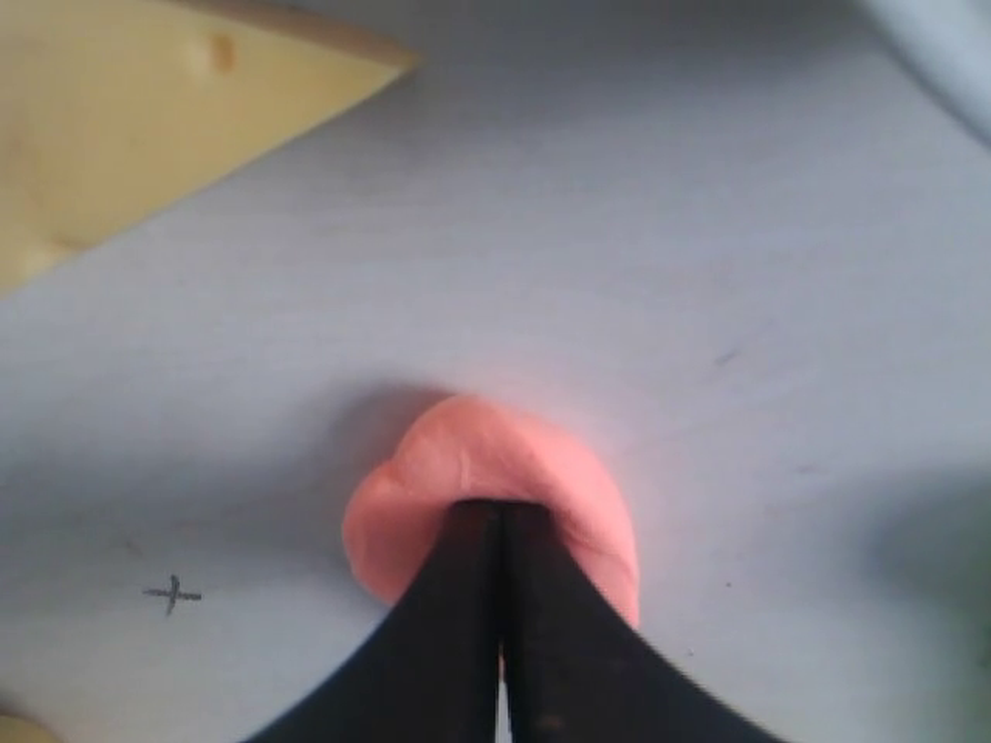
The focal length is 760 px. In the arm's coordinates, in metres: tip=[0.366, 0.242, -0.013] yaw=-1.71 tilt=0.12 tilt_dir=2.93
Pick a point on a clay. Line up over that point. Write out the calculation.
Clay: pixel (420, 505)
Going straight down, the gripper lands at: (501, 501)
Offset right in the image ≈ -0.013 m
Offset up in the image ≈ 0.008 m
Image right, in the arm's axes = (cos(yaw), sin(yaw)) = (cos(-1.71), sin(-1.71)) = (-0.139, -0.990)
Image up, in the arm's axes = (-sin(yaw), cos(yaw)) = (0.990, -0.139)
Move = offset right × image right + offset up × image up = -0.013 × (-0.139, -0.990) + 0.008 × (0.990, -0.139) = (0.010, 0.012) m
Target = tip + move = (0.366, 0.242) + (0.010, 0.012) = (0.376, 0.254) m
Distance to move = √(0.010² + 0.012²) = 0.016 m
Already lined up (within 0.02 m)? 0.016 < 0.02, so yes
